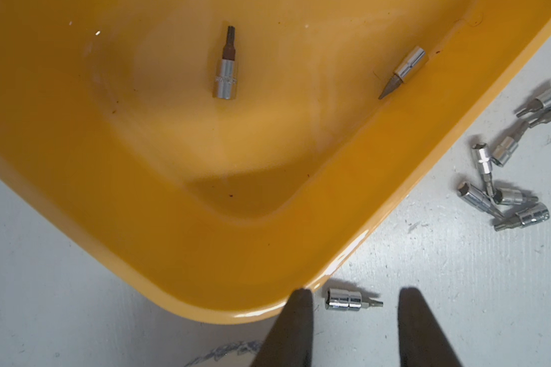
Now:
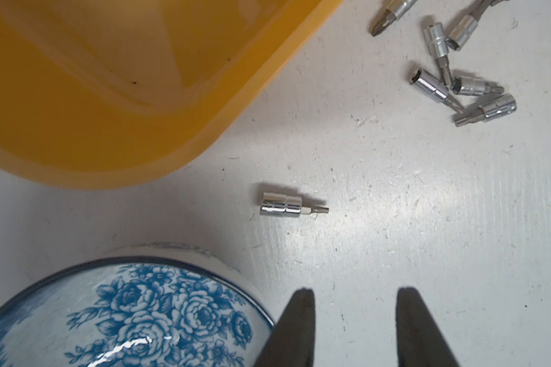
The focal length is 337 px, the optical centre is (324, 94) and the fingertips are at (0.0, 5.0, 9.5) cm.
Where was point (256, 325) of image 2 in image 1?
out of view
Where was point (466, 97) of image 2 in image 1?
[506, 206]
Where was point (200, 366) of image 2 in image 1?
out of view
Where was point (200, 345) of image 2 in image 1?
out of view
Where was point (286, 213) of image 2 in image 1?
[349, 307]
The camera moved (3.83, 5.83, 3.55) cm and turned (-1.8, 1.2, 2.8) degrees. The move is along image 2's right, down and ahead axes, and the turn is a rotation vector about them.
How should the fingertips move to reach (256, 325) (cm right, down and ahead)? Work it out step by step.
In image 1: out of view, so can't triangulate
Depth by eye: about 16.6 cm
Right of the camera: about -3.4 cm
Down from the camera: about 10.6 cm
From the fingertips = (right, down, depth) - fingertips = (-3.4, 10.6, 16.6) - (0.0, 5.0, 9.5) = (-3.4, 5.6, 7.1) cm
Is that point where the fingertips would close? no
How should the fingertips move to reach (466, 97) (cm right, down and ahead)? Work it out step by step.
In image 1: (506, 206)
Lens distortion: small, but non-square pixels can throw off triangulation
Depth by eye: about 20.9 cm
Right of the camera = (x - centre x) * depth / focal length = (466 - 324) * 20.9 / 337 = 8.8 cm
Down from the camera = (y - centre y) * depth / focal length = (97 - 94) * 20.9 / 337 = 0.2 cm
From the fingertips = (right, down, depth) - fingertips = (8.8, 0.2, 20.9) - (0.0, 5.0, 9.5) = (8.8, -4.8, 11.4) cm
Is that point where the fingertips would close? no
